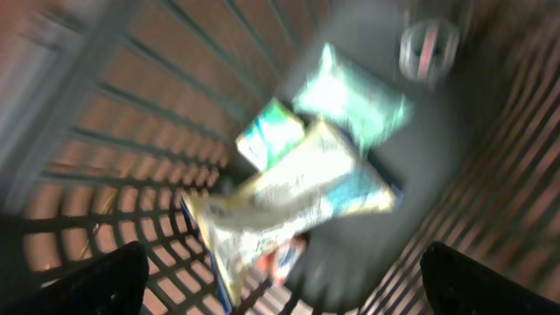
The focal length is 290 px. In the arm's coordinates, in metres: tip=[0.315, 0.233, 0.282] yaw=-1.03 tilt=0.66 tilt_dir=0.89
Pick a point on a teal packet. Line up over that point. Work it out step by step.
Teal packet: at (343, 95)
Spot straight below the gripper: (335, 219)
Gap right in the image ≈ 0.014 m
Gap up in the image ≈ 0.153 m
Image right, in the arm's axes = (cos(yaw), sin(yaw)) = (cos(-1.03), sin(-1.03)) = (0.515, -0.857)
Image up, in the arm's axes = (-sin(yaw), cos(yaw)) = (0.857, 0.515)
Move = gap right * image right + gap up * image up = 0.014 * (0.515, -0.857) + 0.153 * (0.857, 0.515) = (0.138, 0.067) m
Target = tip + move = (0.315, 0.233) + (0.138, 0.067) = (0.453, 0.300) m
Distance to move = sqrt(0.138^2 + 0.067^2) = 0.153 m
Lined up before the move (within 0.02 m)? 0.153 >= 0.02, so no
